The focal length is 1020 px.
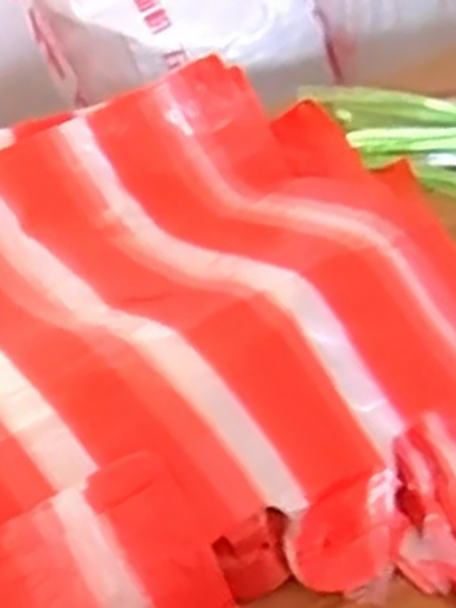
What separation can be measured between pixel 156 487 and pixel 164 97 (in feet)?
1.047

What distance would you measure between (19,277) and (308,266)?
0.164 metres

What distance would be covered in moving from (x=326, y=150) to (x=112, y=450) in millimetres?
339

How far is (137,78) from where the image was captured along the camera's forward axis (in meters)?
0.961

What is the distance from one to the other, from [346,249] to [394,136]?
0.803ft

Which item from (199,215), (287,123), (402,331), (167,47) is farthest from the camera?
(167,47)

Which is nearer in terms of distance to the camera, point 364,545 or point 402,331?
point 364,545

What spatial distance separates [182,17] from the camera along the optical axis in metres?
0.958

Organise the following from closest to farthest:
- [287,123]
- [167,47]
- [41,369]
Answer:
[41,369] → [287,123] → [167,47]

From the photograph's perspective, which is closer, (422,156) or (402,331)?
(402,331)

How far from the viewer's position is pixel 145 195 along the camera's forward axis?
64.9cm

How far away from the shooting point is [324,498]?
0.484 metres

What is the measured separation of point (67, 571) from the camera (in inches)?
16.42

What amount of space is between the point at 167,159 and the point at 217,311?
18.5 centimetres

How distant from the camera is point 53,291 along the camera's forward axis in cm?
56.2

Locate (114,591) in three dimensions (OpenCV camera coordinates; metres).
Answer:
(-0.048, 0.122, 0.423)

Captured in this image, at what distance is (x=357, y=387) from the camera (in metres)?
0.509

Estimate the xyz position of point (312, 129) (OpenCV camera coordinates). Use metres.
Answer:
(0.057, -0.120, 0.721)

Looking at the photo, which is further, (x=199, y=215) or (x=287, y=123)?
(x=287, y=123)

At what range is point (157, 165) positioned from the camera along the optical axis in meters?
0.661

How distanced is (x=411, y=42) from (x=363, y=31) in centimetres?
5.1

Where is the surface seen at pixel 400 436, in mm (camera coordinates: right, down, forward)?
(85, 66, 512)

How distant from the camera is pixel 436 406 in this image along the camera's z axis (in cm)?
53.9
